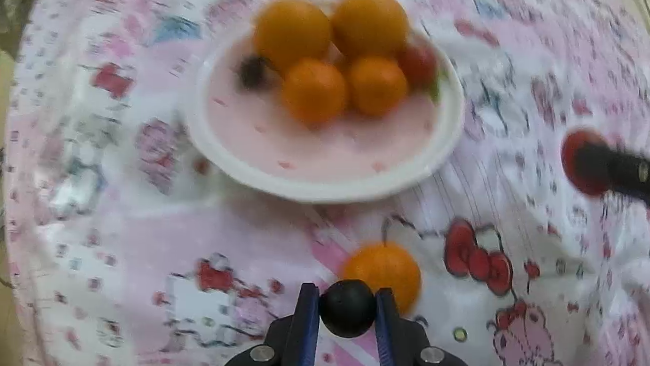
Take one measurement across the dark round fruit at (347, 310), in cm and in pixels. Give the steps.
Physical size: about 2.2 cm
Opposite edges: (347, 280), (347, 338)
Size in the image = 338 - 280 = 58 px
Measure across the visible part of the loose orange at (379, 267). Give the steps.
Physical size: about 4.1 cm
Opposite edges: (354, 253), (419, 291)
Size in the image = sqrt((419 - 354)^2 + (291 - 253)^2) = 75 px
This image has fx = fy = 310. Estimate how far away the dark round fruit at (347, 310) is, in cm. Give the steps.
Distance = focal length * physical size / size in the image = 310 * 2.2 / 58 = 11.8 cm
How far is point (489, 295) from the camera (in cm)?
17.6
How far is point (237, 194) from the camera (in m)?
0.180
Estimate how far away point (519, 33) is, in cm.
25.2
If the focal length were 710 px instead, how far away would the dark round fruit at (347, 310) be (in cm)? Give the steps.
Distance = focal length * physical size / size in the image = 710 * 2.2 / 58 = 26.9 cm
